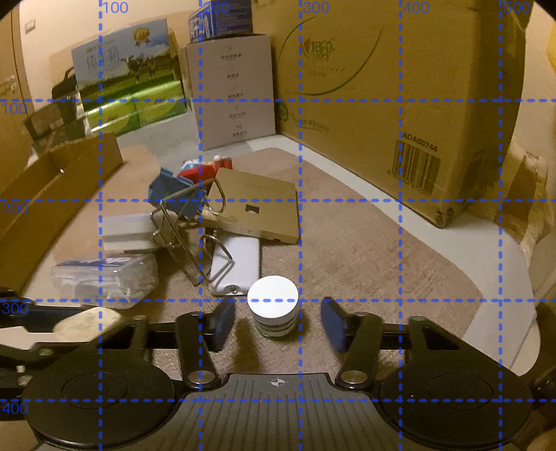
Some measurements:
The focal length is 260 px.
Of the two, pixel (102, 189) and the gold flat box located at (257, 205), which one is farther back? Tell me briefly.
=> The farther one is pixel (102, 189).
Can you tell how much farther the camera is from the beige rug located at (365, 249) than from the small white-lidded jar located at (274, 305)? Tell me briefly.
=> About 2.7 inches.
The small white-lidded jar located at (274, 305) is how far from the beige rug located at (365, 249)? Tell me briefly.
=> About 4.3 inches, straight-line.
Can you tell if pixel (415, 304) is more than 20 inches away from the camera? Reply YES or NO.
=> NO
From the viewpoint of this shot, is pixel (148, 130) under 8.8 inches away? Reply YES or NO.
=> NO
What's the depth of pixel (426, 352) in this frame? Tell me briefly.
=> About 2.4 inches from the camera.
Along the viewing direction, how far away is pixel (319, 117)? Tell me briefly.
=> It's 12.7 inches away.
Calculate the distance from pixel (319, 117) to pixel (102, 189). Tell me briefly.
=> approx 13.6 inches
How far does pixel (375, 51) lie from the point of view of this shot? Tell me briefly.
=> Around 7.7 inches.
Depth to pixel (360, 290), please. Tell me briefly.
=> The camera is 7.4 inches from pixel (360, 290).
